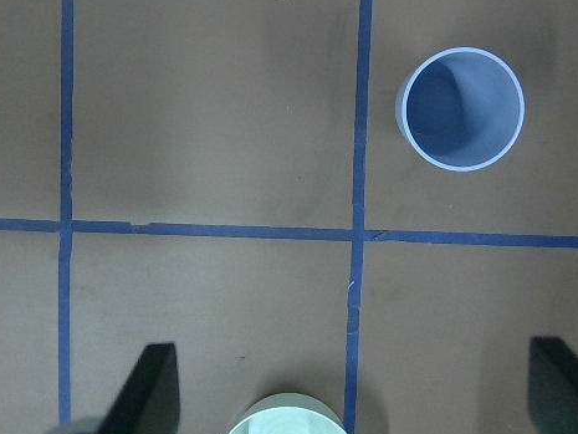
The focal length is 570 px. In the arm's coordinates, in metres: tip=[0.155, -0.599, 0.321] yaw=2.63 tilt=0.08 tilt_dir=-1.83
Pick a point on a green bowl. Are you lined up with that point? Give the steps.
Green bowl: at (289, 420)
Spot straight below the gripper: (331, 207)
Gap right in the picture ≈ -0.038 m
Gap up in the picture ≈ -0.185 m
Picture right, in the arm's axes = (cos(yaw), sin(yaw)) = (cos(2.63), sin(2.63)) = (-0.872, 0.490)
Picture up, in the arm's axes = (-sin(yaw), cos(yaw)) = (-0.490, -0.872)
Move = gap right × picture right + gap up × picture up = -0.038 × (-0.872, 0.490) + (-0.185) × (-0.490, -0.872) = (0.124, 0.143) m
Goal = tip + move = (0.155, -0.599) + (0.124, 0.143) = (0.279, -0.456) m
Distance to move = √(0.124² + 0.143²) = 0.189 m
Lined up (within 0.02 m)? 0.189 ≥ 0.02, so no
